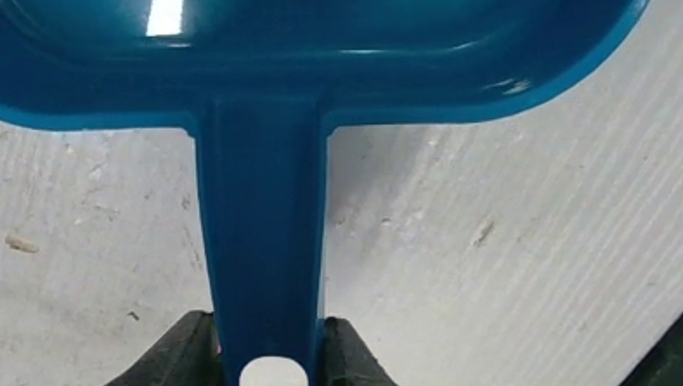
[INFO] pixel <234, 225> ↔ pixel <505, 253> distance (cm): 8
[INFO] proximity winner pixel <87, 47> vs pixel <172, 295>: pixel <87, 47>
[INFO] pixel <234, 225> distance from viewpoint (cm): 12
